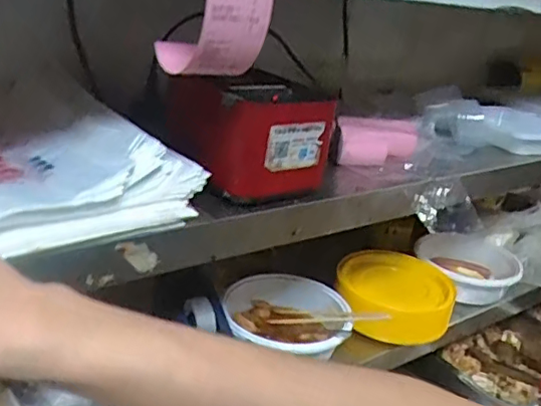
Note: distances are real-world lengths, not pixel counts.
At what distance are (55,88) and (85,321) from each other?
41.3cm

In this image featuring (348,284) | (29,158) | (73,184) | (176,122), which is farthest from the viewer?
(348,284)

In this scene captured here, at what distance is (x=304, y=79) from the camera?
2.277 feet

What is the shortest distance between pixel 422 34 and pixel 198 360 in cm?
83.2

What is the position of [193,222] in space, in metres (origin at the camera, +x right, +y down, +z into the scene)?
(-0.068, 0.017, 0.507)

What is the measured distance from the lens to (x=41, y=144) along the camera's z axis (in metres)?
0.533

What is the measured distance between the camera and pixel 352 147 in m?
0.707

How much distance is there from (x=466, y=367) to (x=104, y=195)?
72.4cm

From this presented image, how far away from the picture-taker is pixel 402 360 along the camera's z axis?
804mm

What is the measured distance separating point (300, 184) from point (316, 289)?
0.884ft

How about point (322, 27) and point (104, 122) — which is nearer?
point (104, 122)

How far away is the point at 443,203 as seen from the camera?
68.2 centimetres

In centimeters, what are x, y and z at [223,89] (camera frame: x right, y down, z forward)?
(-4.5, -10.7, 54.7)

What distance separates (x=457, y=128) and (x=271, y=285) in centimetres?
36.1

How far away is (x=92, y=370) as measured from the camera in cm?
27.3

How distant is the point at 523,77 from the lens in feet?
3.996

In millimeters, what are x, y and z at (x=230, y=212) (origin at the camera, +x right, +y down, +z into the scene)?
(-38, 9, 552)

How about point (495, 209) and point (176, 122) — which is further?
point (495, 209)

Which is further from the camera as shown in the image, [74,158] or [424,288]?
[424,288]

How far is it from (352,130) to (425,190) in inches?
4.52

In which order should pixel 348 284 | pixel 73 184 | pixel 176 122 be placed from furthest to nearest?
pixel 348 284 > pixel 176 122 > pixel 73 184

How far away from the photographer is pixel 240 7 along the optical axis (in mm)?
425

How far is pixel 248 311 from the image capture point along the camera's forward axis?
0.807 meters
